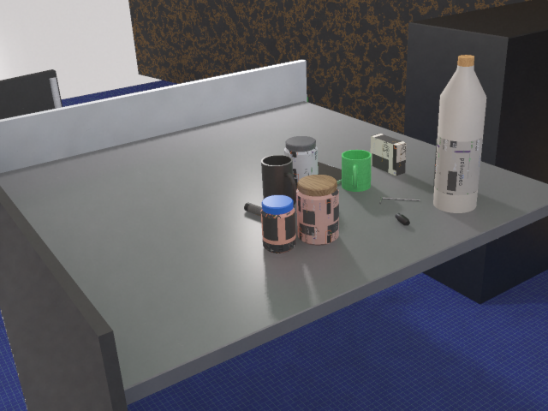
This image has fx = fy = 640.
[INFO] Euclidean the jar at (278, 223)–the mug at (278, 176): 0.17 meters
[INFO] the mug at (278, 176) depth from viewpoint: 1.32 meters
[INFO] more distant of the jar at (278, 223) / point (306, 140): point (306, 140)
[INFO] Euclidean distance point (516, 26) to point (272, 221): 1.44 meters
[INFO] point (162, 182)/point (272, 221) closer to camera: point (272, 221)
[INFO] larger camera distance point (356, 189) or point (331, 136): point (331, 136)
